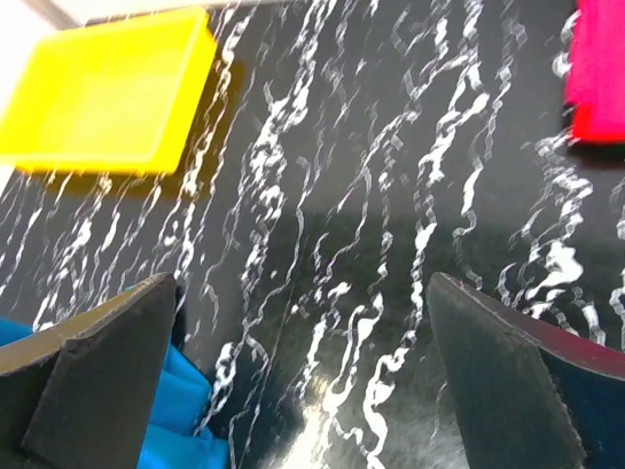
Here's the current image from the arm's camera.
> Which of these two is further from the camera: the tray near x=106, y=93, the point at x=537, y=181?
tray near x=106, y=93
> Need depth of the point at x=565, y=195 from the camera. I need it in cm.
42
> What distance separates the point at x=498, y=204 from the camera? I need it in cm.
44
> How far off is the point at x=590, y=193 from whoever took this picture? I need it in cm.
41
> which one is more distant the point at x=459, y=177 or the point at x=122, y=30
point at x=122, y=30
> Measure the straight-line distance from the point at x=122, y=30 to the point at x=498, y=204. I need it in cm.
62
> what is distance of the point at x=403, y=270 to the camera
I need it in cm.
45
